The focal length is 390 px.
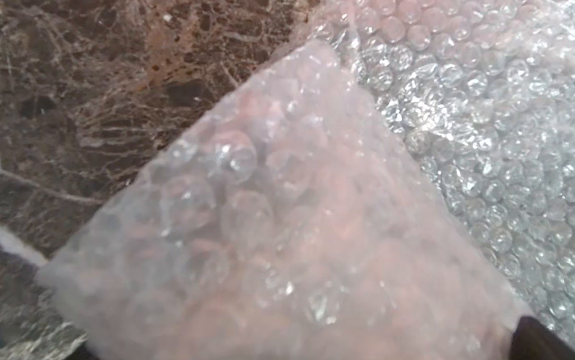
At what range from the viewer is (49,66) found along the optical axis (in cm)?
13.3

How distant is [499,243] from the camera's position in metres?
0.171

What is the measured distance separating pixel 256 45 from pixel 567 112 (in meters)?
0.152

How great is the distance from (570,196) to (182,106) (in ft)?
0.591

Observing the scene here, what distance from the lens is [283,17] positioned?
14.8cm

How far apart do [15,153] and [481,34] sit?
0.187 metres

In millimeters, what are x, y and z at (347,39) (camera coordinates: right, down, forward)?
(25, -55, 153)

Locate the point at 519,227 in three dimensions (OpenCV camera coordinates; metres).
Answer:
(0.106, 0.020, 0.173)

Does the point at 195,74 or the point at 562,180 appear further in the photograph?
the point at 562,180

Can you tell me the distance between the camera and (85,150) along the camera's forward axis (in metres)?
0.137

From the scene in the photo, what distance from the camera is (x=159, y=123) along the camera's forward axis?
0.464 feet

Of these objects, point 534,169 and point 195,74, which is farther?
point 534,169

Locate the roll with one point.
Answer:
[283, 292]

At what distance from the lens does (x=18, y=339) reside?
137 mm

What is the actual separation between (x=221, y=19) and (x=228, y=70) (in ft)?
0.060

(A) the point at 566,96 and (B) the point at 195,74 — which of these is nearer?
(B) the point at 195,74

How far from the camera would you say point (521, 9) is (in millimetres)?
168

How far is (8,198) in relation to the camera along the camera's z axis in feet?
0.439
